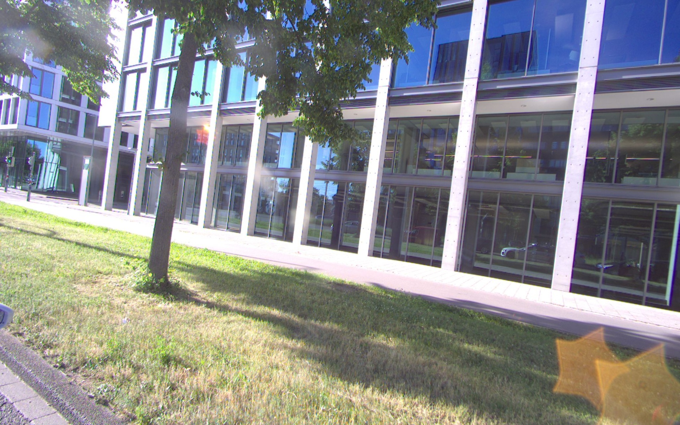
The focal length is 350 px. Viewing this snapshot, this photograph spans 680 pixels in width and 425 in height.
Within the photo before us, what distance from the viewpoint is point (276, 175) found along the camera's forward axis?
20.8 m

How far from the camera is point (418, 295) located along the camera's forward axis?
8398 millimetres

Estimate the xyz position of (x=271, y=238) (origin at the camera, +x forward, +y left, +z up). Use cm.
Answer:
(2107, 423, -96)

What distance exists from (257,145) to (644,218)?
21.8 meters

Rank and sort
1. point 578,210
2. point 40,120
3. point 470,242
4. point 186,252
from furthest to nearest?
1. point 40,120
2. point 470,242
3. point 578,210
4. point 186,252

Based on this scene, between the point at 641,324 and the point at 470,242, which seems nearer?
the point at 641,324

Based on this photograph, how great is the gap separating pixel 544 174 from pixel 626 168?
1296 centimetres

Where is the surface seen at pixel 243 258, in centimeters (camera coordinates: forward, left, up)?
(1101, 310, -110)

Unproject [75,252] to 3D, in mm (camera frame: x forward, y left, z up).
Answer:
(7607, 5798, -638)

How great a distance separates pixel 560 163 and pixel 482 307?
8.84 meters

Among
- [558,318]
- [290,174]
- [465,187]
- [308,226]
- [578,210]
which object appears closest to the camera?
[558,318]

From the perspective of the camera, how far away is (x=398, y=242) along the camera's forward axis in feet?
60.5

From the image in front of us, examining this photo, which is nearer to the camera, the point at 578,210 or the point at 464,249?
the point at 578,210

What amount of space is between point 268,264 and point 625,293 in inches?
545

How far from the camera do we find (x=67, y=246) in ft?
26.7

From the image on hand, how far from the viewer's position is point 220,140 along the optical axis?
21616 mm

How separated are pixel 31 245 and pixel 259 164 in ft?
41.7

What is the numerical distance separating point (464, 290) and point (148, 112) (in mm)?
25090

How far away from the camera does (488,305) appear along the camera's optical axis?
27.0 feet

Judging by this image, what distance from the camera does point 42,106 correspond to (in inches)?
1554

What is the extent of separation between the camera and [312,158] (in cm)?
1742

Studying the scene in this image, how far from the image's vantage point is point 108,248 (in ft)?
28.4

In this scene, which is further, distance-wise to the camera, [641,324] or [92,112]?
[92,112]
